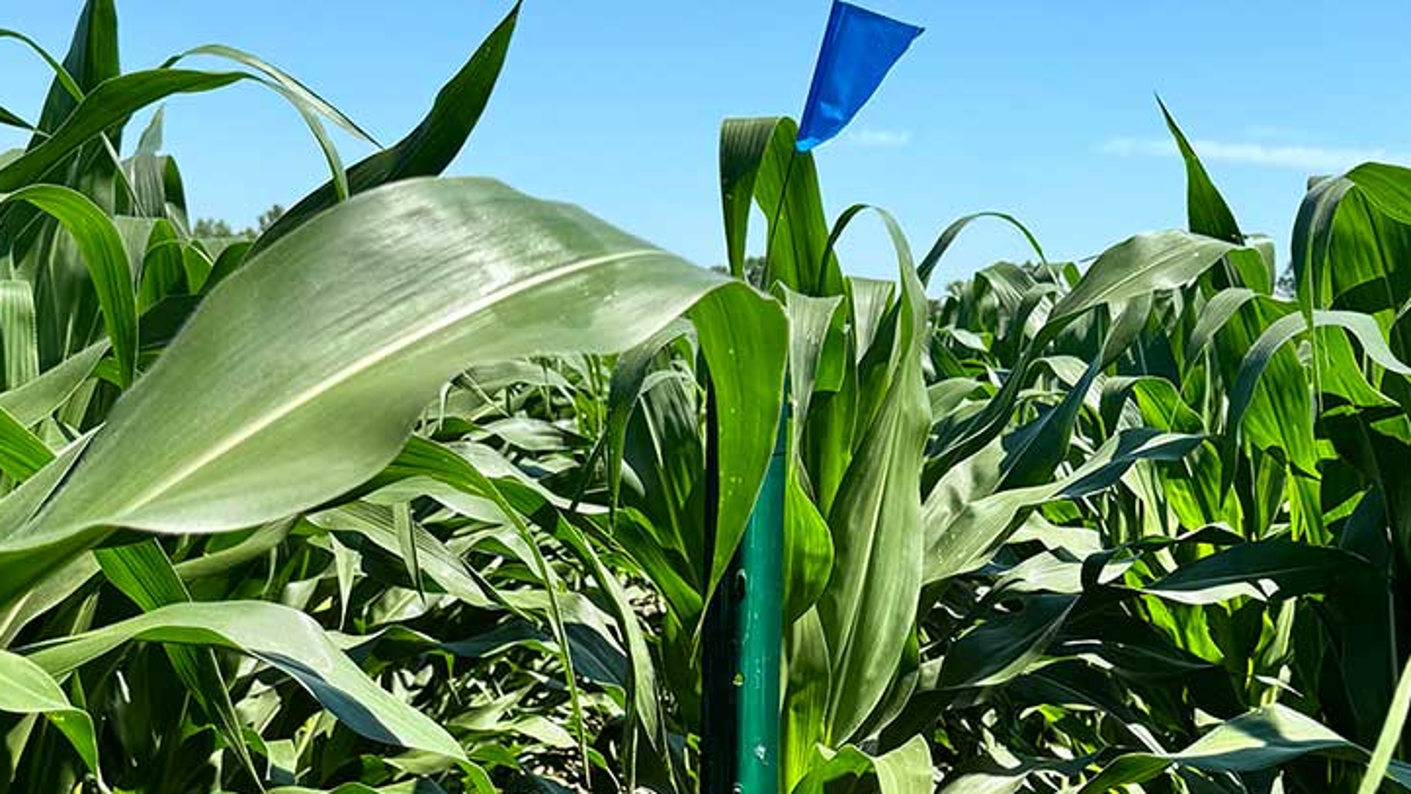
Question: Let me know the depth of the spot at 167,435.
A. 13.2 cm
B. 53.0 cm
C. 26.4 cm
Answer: B

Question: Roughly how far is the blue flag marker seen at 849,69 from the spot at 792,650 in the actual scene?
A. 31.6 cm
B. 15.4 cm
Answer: A

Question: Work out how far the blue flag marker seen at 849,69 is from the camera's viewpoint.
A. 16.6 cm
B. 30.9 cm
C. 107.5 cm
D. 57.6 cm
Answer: C

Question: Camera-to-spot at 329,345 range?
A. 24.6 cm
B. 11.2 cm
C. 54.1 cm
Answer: C

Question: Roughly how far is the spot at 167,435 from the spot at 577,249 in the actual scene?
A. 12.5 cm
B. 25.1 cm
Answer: A

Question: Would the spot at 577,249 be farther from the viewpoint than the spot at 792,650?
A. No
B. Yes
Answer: A

